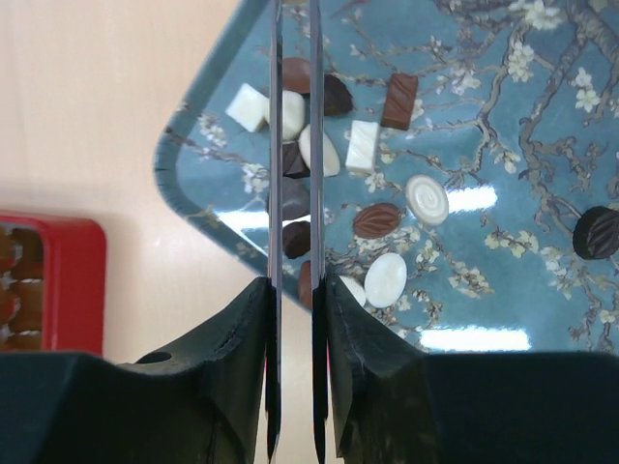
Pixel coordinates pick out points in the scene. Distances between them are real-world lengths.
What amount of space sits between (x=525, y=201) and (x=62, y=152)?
38.2 centimetres

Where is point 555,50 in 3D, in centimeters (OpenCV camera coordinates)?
(16.4, -12.4, 25.4)

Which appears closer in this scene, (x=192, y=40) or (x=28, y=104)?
(x=192, y=40)

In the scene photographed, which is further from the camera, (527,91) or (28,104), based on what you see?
(28,104)

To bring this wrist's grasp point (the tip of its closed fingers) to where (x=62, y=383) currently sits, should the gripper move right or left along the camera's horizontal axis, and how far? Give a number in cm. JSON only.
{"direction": "left", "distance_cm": 1.6}

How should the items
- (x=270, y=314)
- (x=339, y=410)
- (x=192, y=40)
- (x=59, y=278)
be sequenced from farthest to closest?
(x=192, y=40) → (x=59, y=278) → (x=270, y=314) → (x=339, y=410)

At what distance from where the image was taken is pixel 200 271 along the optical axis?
0.32m

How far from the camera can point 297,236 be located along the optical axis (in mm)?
271

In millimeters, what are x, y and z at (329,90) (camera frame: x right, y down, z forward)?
(13, -101, 266)

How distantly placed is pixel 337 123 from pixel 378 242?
9.3cm

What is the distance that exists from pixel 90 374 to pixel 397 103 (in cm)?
26.1

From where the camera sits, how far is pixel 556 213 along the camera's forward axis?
259 millimetres

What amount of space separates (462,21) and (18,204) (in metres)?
0.40

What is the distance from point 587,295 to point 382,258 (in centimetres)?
14.1

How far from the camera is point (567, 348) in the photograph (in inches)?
10.34

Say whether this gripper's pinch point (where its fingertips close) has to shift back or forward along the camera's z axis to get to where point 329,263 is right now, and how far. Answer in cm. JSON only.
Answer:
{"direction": "forward", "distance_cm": 14.2}

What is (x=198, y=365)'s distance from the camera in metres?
0.06

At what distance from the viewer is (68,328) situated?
29.6cm

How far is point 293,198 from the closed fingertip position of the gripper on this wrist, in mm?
130

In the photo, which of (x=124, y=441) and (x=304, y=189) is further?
(x=304, y=189)

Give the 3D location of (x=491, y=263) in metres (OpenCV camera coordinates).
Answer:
(0.127, 0.020, 0.268)

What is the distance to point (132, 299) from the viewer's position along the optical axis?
0.33 m

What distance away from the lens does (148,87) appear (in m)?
0.32

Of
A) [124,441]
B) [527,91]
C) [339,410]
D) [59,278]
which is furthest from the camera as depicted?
[59,278]

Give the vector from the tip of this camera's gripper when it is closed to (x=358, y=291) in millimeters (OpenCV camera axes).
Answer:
(38, 21, 121)

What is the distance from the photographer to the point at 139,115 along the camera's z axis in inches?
12.66

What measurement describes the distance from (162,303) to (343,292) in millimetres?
249
